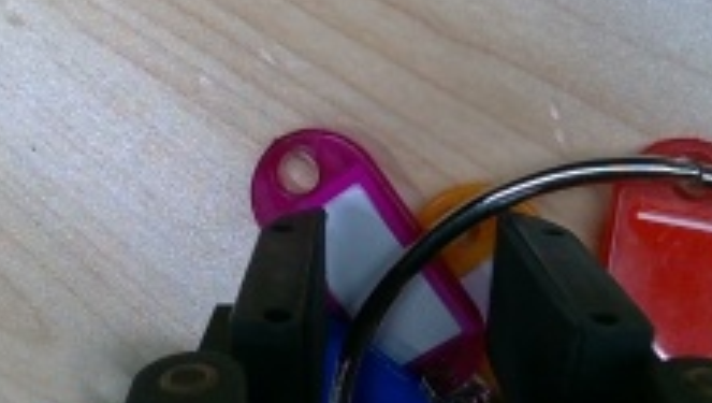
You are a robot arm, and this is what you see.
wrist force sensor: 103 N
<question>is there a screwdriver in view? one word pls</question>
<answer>No</answer>
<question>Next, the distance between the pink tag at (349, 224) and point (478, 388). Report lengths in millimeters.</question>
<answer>Somewhere around 33 millimeters.</answer>
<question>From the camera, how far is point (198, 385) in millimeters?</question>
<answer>Around 66 millimeters.</answer>
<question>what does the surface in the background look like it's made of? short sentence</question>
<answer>It looks like light-coloured wood.</answer>
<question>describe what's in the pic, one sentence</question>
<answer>Two black gripper fingers are over a large metal ring and several colourful plastic key tags lying on a pale wood-grain surface.</answer>
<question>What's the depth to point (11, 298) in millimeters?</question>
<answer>120 millimeters from the camera.</answer>
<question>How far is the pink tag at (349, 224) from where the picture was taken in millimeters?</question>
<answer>It's roughly 109 millimeters from the lens.</answer>
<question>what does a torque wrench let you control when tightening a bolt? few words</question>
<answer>The tightening torque applied</answer>
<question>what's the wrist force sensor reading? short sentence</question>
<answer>The wrist force sensor reads 103 N.</answer>
